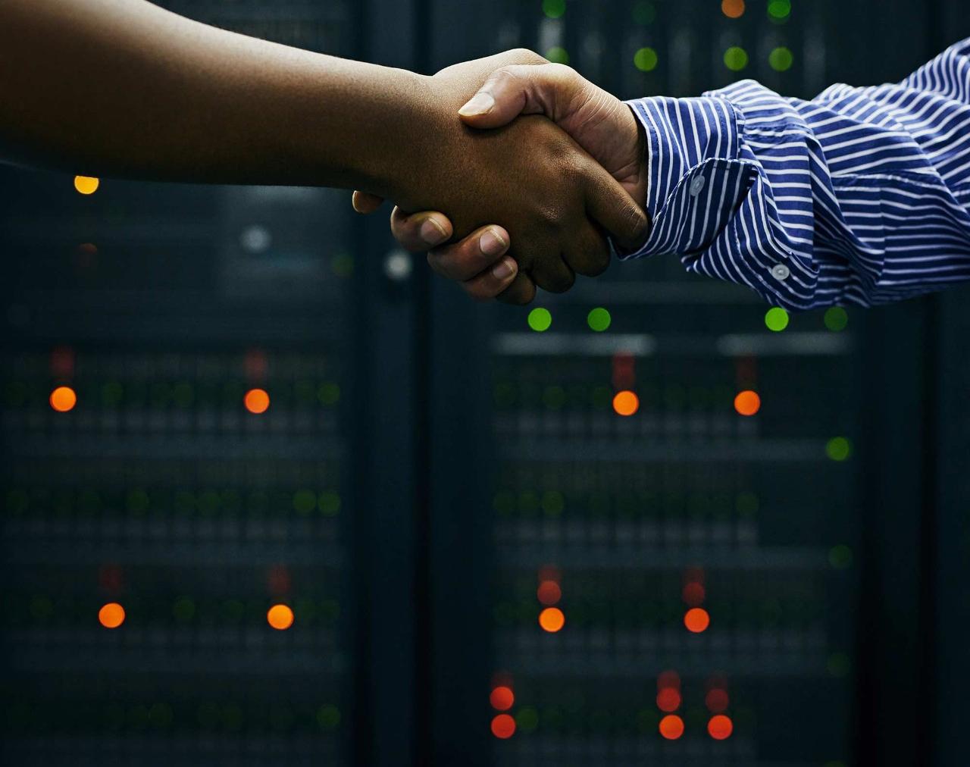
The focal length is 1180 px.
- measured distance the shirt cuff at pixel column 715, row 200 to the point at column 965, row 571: 14.7 inches
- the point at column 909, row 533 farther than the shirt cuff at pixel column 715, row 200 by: 8.6 inches
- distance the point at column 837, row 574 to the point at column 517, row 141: 16.8 inches
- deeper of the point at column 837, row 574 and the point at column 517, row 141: The point at column 837, row 574
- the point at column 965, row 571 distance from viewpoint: 32.3 inches
